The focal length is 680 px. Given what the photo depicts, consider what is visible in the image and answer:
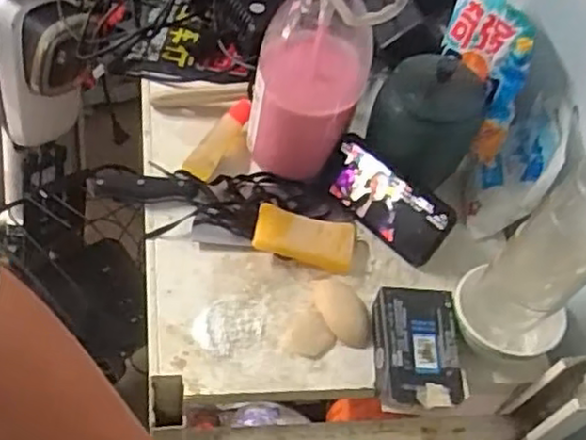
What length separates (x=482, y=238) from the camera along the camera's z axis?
30.79 inches

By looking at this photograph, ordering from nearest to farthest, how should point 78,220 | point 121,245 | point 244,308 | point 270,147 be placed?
1. point 244,308
2. point 270,147
3. point 78,220
4. point 121,245

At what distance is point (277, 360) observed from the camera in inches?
26.46

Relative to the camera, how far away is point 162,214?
750 mm

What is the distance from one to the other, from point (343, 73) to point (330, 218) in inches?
5.95

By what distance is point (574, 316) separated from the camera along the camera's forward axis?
26.29 inches

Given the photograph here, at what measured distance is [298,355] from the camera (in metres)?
0.675

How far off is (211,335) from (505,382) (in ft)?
0.949

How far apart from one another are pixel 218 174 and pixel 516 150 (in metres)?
0.313

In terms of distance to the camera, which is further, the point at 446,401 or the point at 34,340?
the point at 446,401

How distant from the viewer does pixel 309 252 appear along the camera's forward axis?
73.4cm

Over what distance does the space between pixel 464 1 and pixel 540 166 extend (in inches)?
7.48

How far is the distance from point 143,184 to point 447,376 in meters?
0.378

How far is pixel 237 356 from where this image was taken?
0.669m

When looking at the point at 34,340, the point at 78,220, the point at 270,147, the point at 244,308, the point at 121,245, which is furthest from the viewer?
the point at 121,245

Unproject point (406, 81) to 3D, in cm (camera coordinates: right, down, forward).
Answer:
(10.8, -13.4, 72.3)

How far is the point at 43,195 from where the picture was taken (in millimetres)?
1082

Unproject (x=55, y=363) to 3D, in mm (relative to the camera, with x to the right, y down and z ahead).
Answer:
(-144, 86, 391)

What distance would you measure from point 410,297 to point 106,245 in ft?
2.247

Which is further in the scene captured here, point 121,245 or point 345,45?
point 121,245

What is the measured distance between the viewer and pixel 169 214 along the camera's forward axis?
75.0cm

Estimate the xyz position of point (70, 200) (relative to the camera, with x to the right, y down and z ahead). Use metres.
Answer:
(-0.379, -0.034, 1.128)
